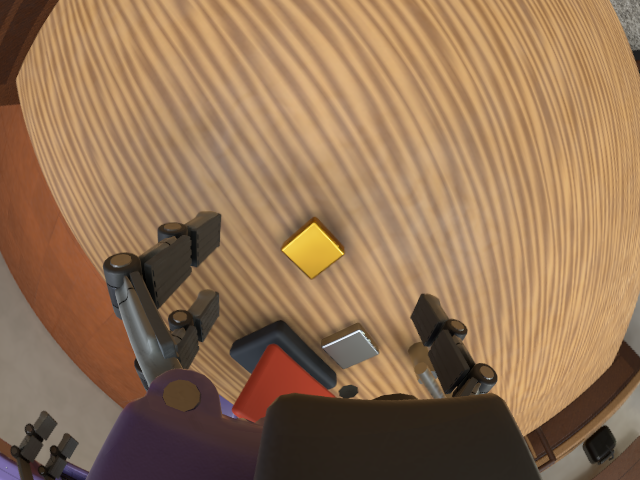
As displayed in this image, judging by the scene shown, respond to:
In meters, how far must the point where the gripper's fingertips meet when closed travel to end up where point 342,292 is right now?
0.13

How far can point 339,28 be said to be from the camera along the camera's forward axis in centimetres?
17.4

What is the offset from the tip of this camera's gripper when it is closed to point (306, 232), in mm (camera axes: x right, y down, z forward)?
(-13, -38, 79)

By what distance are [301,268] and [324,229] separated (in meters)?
0.04

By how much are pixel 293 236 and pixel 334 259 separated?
1.77 inches

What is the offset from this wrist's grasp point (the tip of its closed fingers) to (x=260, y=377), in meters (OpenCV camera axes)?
(-0.058, 0.103, 0.063)

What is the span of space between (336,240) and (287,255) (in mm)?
49

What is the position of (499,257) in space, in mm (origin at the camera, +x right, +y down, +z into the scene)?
(224, 22, 256)

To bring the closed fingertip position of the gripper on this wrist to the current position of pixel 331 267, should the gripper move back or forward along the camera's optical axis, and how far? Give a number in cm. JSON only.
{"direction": "forward", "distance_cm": 11.2}

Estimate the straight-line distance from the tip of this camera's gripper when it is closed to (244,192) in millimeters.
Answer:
136

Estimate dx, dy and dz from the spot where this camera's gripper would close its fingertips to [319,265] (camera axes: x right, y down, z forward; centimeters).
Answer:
(-0.1, -0.6, 9.2)

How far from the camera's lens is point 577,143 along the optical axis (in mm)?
193

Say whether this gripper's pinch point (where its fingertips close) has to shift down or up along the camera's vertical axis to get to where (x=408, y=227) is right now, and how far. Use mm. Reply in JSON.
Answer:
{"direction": "up", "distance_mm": 44}

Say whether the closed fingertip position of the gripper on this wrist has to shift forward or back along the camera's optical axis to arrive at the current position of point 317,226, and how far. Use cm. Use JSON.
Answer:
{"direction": "forward", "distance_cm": 7.7}

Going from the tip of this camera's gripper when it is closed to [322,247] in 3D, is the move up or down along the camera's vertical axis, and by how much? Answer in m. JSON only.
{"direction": "up", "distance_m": 0.024}

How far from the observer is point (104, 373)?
1696mm

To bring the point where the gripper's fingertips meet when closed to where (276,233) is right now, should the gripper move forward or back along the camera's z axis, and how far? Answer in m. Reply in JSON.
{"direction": "forward", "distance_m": 0.099}

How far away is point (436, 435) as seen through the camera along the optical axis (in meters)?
0.02

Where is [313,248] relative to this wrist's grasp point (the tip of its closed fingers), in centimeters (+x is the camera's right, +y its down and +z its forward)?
(-0.6, -2.3, 8.5)

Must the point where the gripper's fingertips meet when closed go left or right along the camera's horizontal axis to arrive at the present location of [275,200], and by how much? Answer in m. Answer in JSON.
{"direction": "left", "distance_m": 0.043}
